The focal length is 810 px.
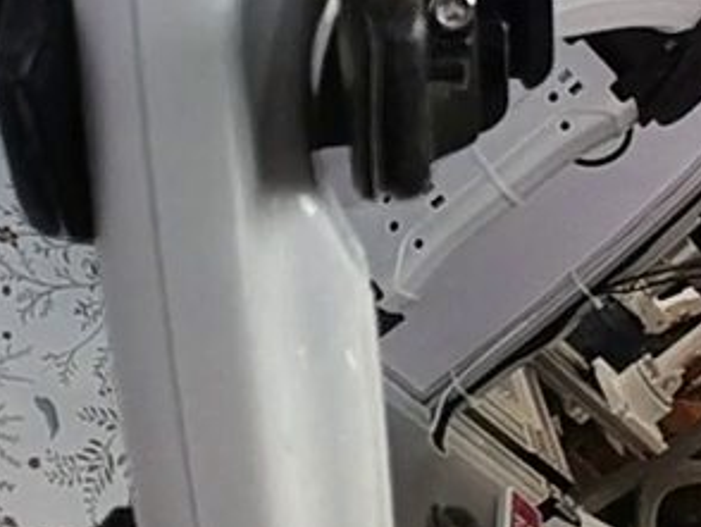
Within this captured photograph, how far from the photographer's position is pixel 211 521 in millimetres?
67

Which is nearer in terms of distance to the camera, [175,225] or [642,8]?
[175,225]

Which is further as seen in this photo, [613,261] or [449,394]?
[449,394]

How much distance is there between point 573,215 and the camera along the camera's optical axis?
2.452 ft

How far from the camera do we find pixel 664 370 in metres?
1.31

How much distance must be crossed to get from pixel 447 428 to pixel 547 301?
0.16m

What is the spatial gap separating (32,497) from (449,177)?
0.951 ft

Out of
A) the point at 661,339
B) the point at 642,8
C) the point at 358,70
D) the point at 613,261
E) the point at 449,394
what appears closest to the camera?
the point at 358,70

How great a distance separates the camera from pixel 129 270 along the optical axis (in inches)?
2.39

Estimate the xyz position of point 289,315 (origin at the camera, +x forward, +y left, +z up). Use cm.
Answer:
(6.6, 0.5, -0.4)

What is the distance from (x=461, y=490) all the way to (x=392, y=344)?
161mm

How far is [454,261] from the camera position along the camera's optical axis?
30.26 inches

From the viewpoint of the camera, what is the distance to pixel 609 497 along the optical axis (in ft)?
5.60

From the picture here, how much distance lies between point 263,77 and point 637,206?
741 millimetres

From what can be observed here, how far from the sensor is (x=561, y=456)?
1.04m

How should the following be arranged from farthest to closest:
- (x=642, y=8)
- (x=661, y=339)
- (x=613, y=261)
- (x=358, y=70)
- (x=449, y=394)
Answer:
(x=661, y=339)
(x=449, y=394)
(x=613, y=261)
(x=642, y=8)
(x=358, y=70)

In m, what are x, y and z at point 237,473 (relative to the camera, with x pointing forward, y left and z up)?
(0.066, 0.009, -0.018)

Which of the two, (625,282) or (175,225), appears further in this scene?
(625,282)

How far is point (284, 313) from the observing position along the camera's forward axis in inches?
2.56

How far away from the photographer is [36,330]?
0.47 m

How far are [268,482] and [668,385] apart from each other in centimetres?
137.6

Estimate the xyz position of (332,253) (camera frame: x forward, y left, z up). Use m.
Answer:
(0.070, 0.002, 0.001)

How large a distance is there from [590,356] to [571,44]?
3.457 ft
